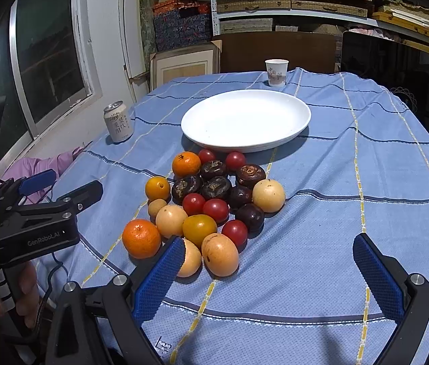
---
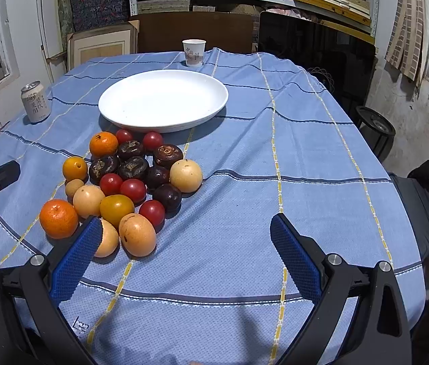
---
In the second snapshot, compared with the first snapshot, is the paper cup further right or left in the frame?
left
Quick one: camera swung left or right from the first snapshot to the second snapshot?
right
